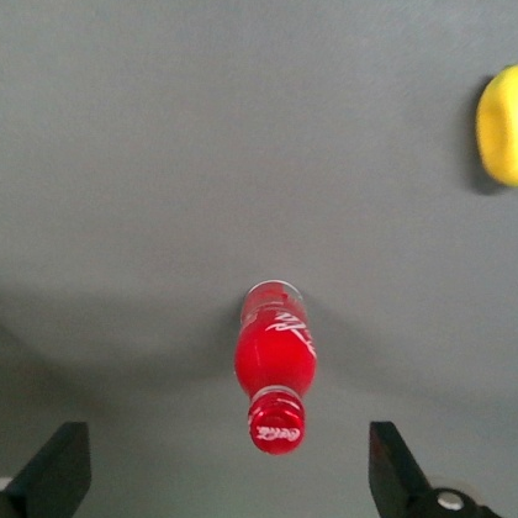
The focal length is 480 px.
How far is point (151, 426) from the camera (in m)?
0.421
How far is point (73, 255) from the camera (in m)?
0.386
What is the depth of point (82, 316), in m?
0.398
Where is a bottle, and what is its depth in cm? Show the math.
Pixel: (276, 354)
Edge pixels: (235, 361), (313, 372)
Size in the image = sqrt((313 - 235)^2 + (372 - 361)^2) = 79 px
Real size: about 4.6 cm
Distance from the camera = focal length * real size / size in the image = 480 * 4.6 / 79 = 27.9 cm
